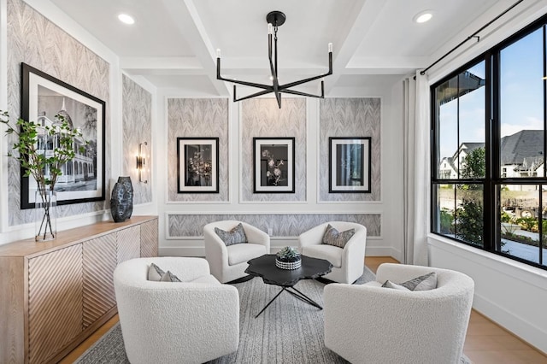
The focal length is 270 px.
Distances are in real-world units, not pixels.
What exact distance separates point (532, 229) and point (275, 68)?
2.76m

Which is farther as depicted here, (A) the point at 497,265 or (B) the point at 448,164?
(B) the point at 448,164

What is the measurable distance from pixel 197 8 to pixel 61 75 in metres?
1.50

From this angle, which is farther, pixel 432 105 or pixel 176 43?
pixel 432 105

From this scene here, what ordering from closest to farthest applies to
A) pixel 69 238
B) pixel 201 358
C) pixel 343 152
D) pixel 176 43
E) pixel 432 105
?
1. pixel 201 358
2. pixel 69 238
3. pixel 176 43
4. pixel 432 105
5. pixel 343 152

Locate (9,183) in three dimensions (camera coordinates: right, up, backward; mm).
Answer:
(-2096, -10, -2158)

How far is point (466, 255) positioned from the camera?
3.08m

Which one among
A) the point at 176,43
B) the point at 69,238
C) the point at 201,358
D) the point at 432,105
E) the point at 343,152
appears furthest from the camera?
the point at 343,152

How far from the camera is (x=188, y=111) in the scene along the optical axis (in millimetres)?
4914

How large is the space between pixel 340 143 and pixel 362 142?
1.33 ft

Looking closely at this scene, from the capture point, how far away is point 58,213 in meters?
2.68

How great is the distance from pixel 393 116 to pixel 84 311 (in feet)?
16.4

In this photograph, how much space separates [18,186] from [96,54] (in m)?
1.84

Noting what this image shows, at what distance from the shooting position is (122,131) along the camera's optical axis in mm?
3789

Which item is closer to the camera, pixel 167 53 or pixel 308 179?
pixel 167 53

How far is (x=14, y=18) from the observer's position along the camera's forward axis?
86.2 inches

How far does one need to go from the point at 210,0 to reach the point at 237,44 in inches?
32.8

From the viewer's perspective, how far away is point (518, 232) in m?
2.60

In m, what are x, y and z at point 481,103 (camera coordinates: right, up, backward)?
(2.31, 0.87, -3.01)

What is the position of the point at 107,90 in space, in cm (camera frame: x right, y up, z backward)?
(-212, 117, -346)

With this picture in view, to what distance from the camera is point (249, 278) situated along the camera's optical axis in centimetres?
372

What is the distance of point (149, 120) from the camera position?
4676 mm

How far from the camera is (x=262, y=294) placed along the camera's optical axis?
3.22 metres
